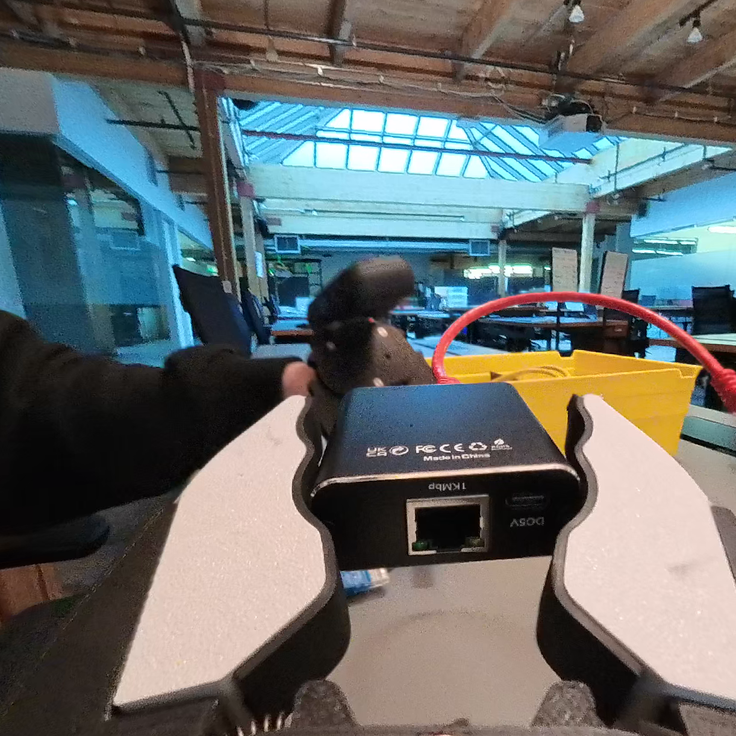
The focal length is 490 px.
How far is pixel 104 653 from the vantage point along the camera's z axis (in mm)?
66

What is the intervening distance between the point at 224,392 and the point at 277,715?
0.363 m

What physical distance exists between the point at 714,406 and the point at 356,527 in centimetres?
278.1

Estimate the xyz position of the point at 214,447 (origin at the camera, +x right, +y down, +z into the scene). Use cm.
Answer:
(-12.1, 7.0, 41.4)

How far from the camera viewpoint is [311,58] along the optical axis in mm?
5263

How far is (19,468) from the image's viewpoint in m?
0.400

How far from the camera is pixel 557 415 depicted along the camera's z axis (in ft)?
1.407

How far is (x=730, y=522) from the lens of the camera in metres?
0.074

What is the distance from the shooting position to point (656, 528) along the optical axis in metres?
0.074

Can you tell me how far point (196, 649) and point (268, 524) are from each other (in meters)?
0.024

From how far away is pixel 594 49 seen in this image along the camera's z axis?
4862 millimetres

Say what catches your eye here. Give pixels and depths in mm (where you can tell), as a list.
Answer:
- yellow bin [617,383]: 436 mm
- empty port [447,524]: 88 mm
- small black switch [438,446]: 96 mm
- red ethernet cord [554,299]

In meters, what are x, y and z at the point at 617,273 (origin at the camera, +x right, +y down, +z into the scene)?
(1.680, -0.605, 3.127)

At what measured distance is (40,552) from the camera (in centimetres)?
46.4
